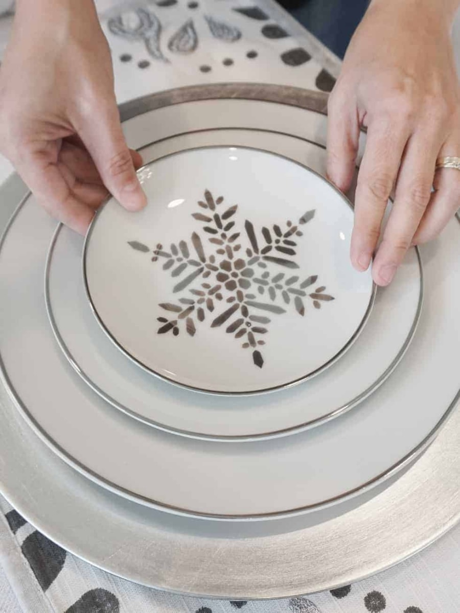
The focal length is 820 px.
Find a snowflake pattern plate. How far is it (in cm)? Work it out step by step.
Pixel: (228, 272)
Edges: (83, 257), (373, 286)
Apparent size = sqrt((373 - 83)^2 + (286 - 257)^2) = 291 px
Real size: about 16.0 cm
Distance from the camera = focal length * real size / apparent size = 820 * 16.0 / 291 = 45.1 cm
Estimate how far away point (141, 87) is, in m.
0.546
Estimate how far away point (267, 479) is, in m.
0.378
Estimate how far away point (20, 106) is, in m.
0.450
